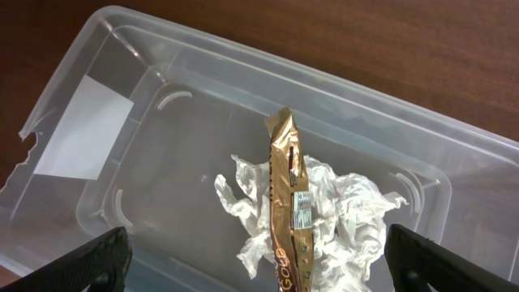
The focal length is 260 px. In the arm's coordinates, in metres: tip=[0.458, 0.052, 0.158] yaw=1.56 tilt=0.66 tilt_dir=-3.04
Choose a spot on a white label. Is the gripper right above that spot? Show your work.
White label: pixel (302, 195)
Where the gripper would land: (271, 218)
Error right in the picture ≈ 0.025 m
Error up in the picture ≈ 0.017 m
Picture right, in the arm's axes = (cos(yaw), sin(yaw)) = (cos(1.56), sin(1.56)) = (0.011, 1.000)
Picture up, in the arm's axes = (-sin(yaw), cos(yaw)) = (-1.000, 0.011)
Move = error right · picture right + error up · picture up = 0.025 · (0.011, 1.000) + 0.017 · (-1.000, 0.011) = (-0.017, 0.025) m
Goal = tip + move = (0.458, 0.052) + (-0.017, 0.025) = (0.441, 0.077) m
Distance to move = √((-0.017)² + 0.025²) = 0.030 m
Lined up (within 0.02 m)? 0.030 ≥ 0.02, so no
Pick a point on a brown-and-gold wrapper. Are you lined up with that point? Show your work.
Brown-and-gold wrapper: pixel (290, 209)
Where the gripper would land: (271, 218)
Error right in the picture ≈ 0.015 m
Error up in the picture ≈ 0.007 m
Picture right, in the arm's axes = (cos(yaw), sin(yaw)) = (cos(1.56), sin(1.56)) = (0.011, 1.000)
Picture up, in the arm's axes = (-sin(yaw), cos(yaw)) = (-1.000, 0.011)
Move = error right · picture right + error up · picture up = 0.015 · (0.011, 1.000) + 0.007 · (-1.000, 0.011) = (-0.007, 0.015) m
Goal = tip + move = (0.458, 0.052) + (-0.007, 0.015) = (0.451, 0.067) m
Distance to move = √((-0.007)² + 0.015²) = 0.017 m
Lined up (within 0.02 m)? 0.017 < 0.02, so yes
